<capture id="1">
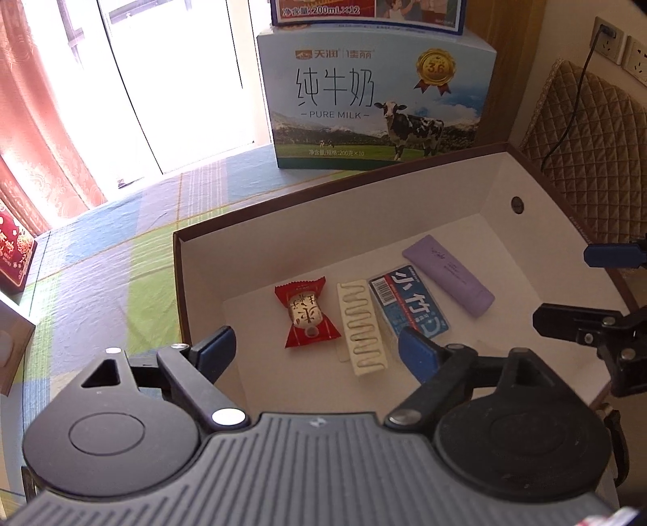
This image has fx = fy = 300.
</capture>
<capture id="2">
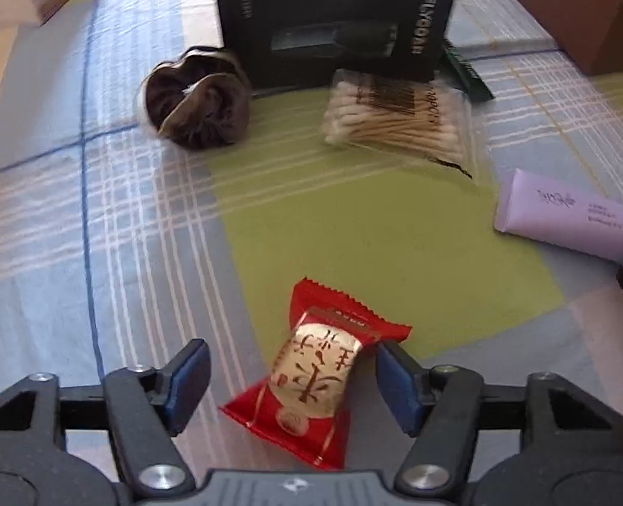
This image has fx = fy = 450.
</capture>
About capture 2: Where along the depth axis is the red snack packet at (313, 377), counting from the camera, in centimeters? 14.4 cm.
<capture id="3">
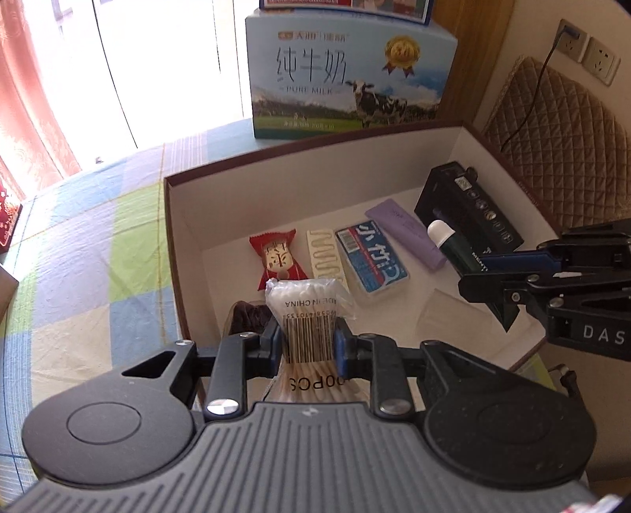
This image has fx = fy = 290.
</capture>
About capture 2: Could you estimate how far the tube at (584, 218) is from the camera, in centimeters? 19.7 cm.
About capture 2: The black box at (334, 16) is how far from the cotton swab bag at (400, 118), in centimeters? 6.4 cm.
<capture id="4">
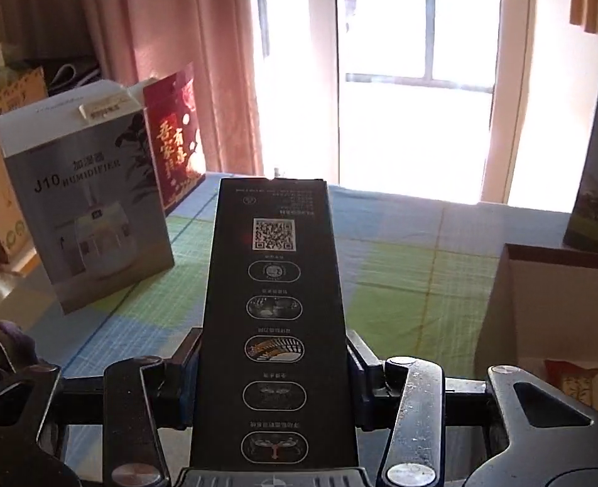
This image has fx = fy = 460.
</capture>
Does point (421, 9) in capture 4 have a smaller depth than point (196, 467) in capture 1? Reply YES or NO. NO.
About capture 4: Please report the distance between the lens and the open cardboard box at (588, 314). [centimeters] 32.5 cm.
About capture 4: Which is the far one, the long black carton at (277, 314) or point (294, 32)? Point (294, 32).
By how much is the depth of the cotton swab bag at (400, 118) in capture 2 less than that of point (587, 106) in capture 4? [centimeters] 53.1 cm.
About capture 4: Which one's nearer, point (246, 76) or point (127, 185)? Point (127, 185).
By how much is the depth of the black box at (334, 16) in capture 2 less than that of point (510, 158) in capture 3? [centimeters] 38.2 cm.
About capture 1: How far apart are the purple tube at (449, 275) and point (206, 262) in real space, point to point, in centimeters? 23.4 cm.
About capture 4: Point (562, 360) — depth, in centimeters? 36.1 cm.
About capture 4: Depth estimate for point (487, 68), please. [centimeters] 140.6 cm.
